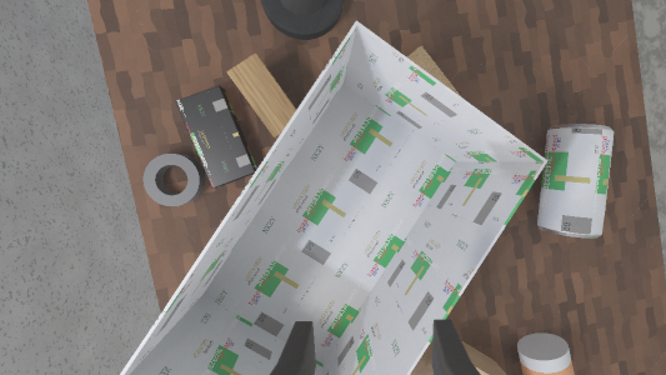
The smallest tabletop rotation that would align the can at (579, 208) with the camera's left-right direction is 85°.
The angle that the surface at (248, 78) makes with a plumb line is 90°.
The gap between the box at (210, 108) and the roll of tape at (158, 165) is 0.007m.
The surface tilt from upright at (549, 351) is 0°.
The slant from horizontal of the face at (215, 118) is 0°.
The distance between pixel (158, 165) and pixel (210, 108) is 0.080m.
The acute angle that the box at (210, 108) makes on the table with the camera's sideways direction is 69°.
